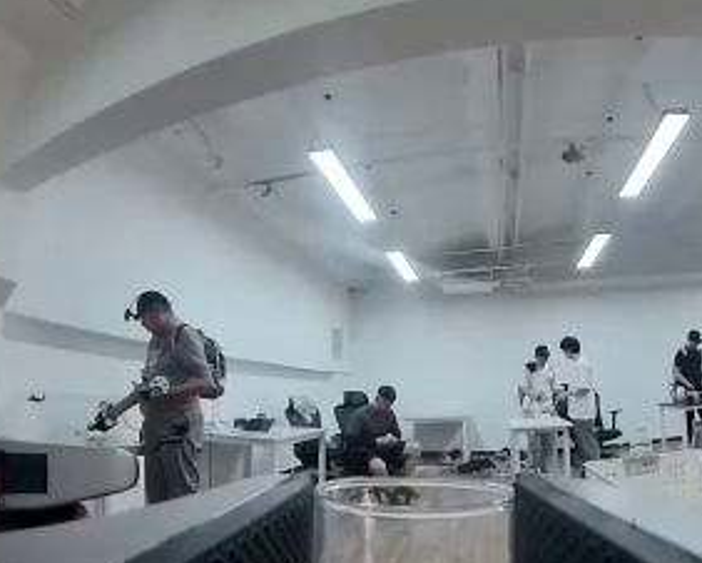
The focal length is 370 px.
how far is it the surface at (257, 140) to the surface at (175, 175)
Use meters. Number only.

0.856

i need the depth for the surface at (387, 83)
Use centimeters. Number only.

277.8

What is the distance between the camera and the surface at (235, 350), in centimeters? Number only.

406.0

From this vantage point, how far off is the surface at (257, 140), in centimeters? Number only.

345.3

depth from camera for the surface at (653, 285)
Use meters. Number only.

4.957

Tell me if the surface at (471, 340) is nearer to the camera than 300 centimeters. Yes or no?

No

